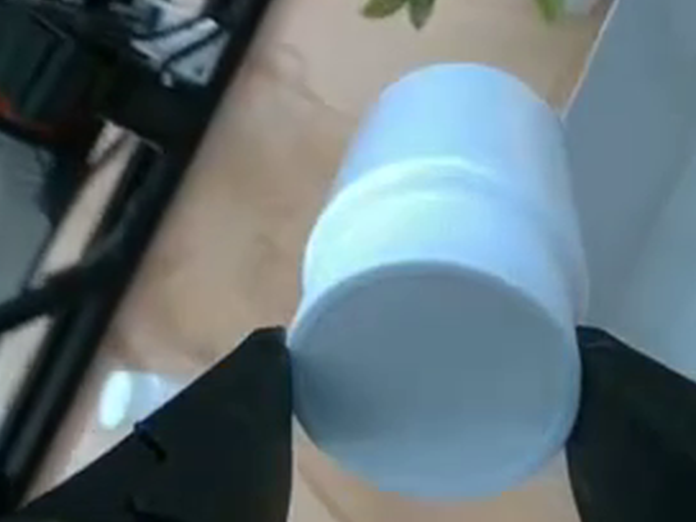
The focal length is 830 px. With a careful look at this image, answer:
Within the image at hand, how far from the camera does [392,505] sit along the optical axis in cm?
42.2

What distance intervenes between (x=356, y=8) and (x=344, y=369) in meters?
0.507

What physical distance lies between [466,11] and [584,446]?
42.9 centimetres

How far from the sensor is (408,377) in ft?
0.309

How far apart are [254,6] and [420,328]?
60.1 cm

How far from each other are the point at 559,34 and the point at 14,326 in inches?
18.29

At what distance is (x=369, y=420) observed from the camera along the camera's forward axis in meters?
0.097

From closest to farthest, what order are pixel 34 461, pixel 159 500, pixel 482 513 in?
pixel 159 500 → pixel 482 513 → pixel 34 461

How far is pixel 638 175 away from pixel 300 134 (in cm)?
28.3

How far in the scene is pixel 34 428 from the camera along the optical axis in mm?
703

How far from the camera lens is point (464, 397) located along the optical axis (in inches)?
3.70

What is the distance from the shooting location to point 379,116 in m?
0.132

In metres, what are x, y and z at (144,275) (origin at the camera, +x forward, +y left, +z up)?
(0.673, 0.166, -0.011)

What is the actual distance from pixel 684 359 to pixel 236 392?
29.1 cm

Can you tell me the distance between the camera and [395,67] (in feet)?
1.699

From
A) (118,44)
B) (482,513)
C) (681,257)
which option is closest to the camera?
(681,257)

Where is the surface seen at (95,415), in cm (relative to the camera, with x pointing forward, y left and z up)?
(66.5, 20.2, -12.3)

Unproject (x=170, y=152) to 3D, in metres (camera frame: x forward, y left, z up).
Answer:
(0.664, 0.144, 0.088)

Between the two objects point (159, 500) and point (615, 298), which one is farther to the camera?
point (615, 298)

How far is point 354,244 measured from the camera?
0.315 feet

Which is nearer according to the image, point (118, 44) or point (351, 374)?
point (351, 374)

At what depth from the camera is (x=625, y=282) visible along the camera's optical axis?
36.0 centimetres

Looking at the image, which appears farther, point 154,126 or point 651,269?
point 154,126
